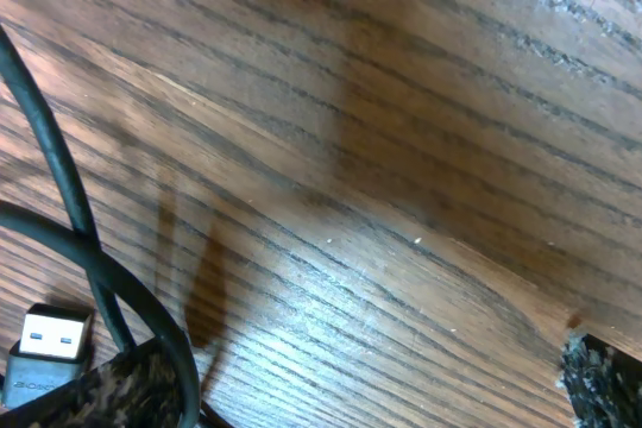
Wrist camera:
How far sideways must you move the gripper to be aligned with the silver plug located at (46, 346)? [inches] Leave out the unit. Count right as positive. -3.3
